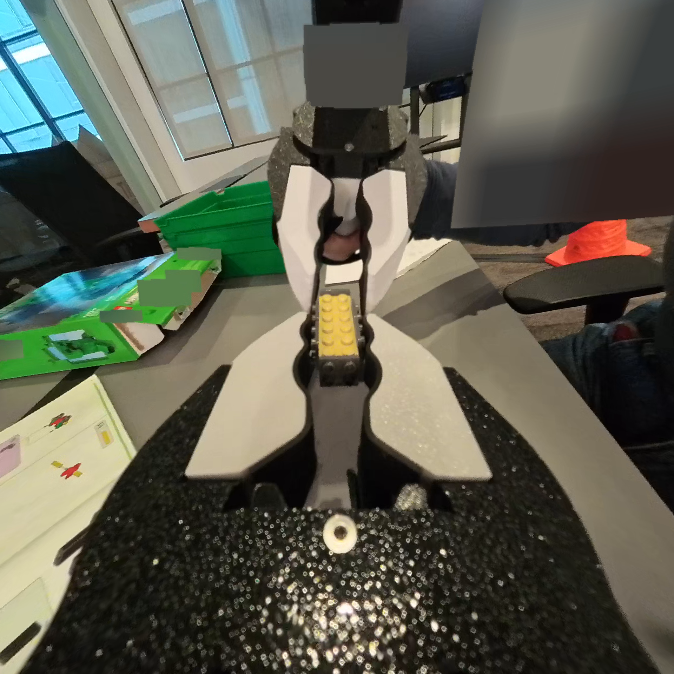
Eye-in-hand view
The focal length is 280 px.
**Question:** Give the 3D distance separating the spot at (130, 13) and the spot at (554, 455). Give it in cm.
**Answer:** 490.6 cm.

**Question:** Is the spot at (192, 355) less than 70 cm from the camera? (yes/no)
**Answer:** Yes.

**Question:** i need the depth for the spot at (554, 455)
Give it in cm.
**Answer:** 20.3 cm.

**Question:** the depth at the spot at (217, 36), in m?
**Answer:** 2.990 m.

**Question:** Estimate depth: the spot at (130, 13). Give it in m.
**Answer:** 2.901 m.

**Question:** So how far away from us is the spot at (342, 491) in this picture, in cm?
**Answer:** 21.2 cm.

